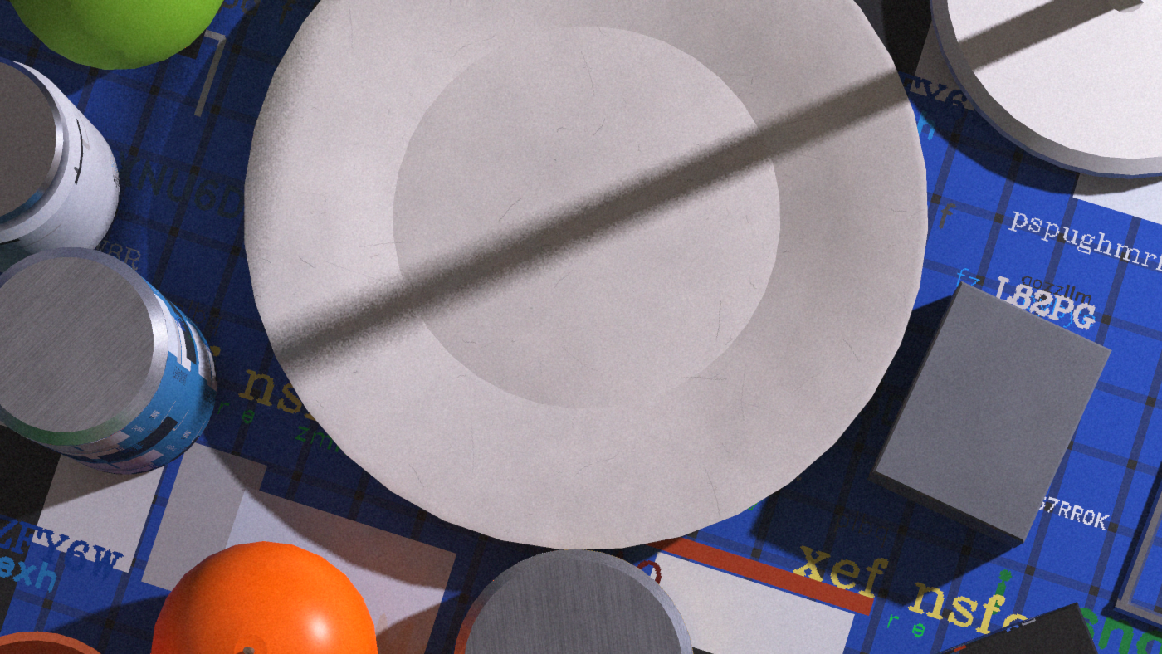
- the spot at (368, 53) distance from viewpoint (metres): 1.156
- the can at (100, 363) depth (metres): 1.035
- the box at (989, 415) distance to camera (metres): 1.113
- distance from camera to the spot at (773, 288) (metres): 1.150
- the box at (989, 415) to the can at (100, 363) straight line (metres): 0.312
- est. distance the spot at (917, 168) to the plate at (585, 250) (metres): 0.124
